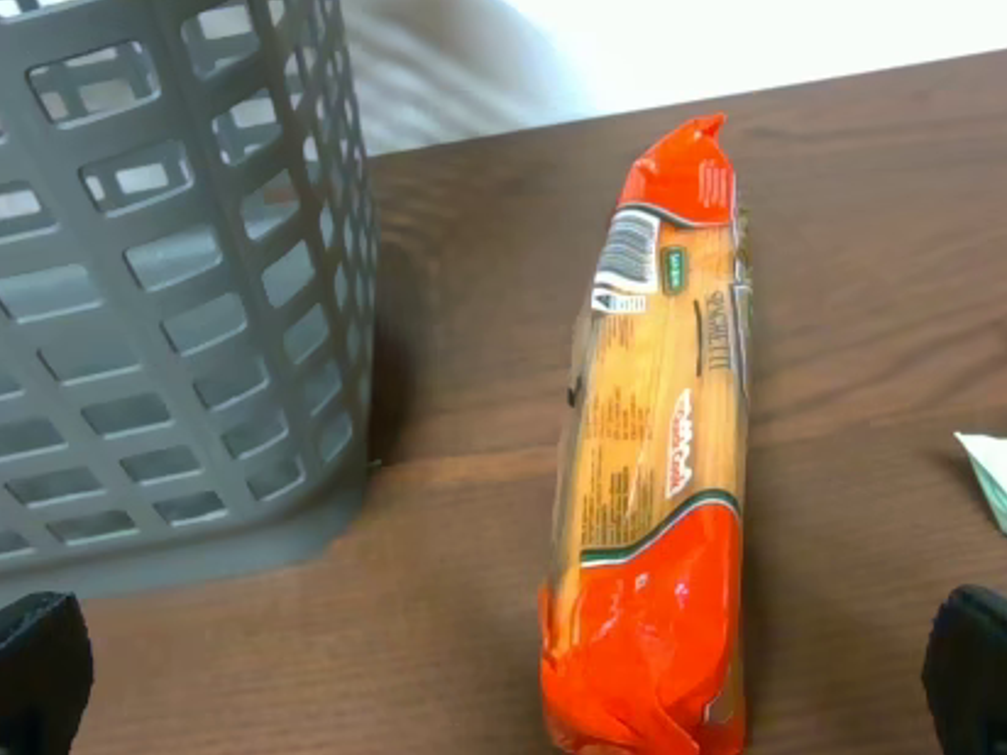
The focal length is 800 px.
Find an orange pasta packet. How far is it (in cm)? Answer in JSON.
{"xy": [641, 594], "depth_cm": 20.0}
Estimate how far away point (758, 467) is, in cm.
30.3
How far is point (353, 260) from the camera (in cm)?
29.7
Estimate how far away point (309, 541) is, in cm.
29.8
